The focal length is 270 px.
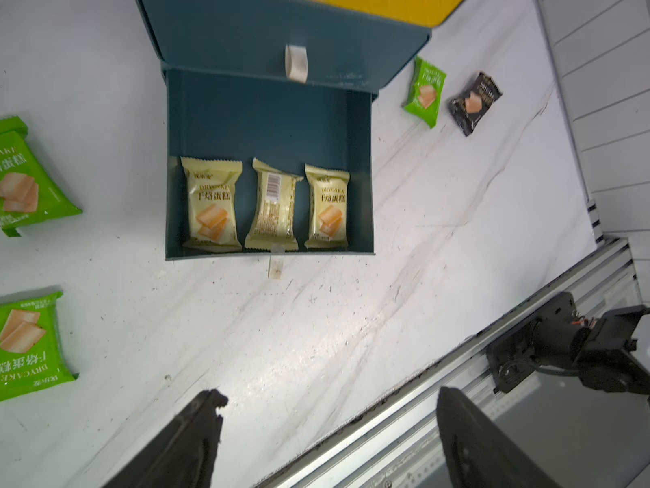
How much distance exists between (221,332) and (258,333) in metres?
0.038

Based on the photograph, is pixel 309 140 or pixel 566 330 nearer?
pixel 309 140

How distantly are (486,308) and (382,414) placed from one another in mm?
214

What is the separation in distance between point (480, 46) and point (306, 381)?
51.0 cm

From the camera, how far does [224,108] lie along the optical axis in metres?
0.283

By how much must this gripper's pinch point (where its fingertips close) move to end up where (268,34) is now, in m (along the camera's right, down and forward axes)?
(-0.034, -0.174, 0.077)

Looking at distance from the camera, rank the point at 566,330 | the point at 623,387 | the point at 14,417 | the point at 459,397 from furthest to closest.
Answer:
the point at 566,330 → the point at 623,387 → the point at 14,417 → the point at 459,397

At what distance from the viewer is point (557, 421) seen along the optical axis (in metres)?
0.467

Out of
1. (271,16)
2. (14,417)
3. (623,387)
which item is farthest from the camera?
(623,387)

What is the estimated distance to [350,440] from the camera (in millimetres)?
328

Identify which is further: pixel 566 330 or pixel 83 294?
pixel 566 330

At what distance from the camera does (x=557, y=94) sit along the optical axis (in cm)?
49.3

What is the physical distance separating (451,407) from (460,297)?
35.0 cm

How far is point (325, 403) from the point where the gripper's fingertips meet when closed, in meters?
0.255

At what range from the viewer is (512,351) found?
416 millimetres

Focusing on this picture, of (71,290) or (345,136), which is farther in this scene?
(345,136)

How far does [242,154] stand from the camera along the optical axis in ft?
0.951

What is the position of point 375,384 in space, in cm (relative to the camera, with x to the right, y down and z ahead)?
(6.3, 16.5, 34.4)

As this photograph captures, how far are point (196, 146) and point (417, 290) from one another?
311mm

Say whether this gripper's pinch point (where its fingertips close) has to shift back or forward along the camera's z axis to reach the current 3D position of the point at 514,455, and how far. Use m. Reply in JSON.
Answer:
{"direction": "back", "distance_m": 0.031}

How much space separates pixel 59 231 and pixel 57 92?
0.372ft

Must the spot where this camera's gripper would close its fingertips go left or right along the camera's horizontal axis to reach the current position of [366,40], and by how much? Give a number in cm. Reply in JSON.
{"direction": "right", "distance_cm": 2.9}

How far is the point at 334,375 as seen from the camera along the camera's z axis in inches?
12.75

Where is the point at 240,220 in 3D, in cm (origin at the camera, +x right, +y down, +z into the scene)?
(-9.0, -2.3, 28.6)

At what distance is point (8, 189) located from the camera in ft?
0.690

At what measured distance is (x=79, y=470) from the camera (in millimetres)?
233

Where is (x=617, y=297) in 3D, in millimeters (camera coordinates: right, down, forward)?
(550, 94, 528)
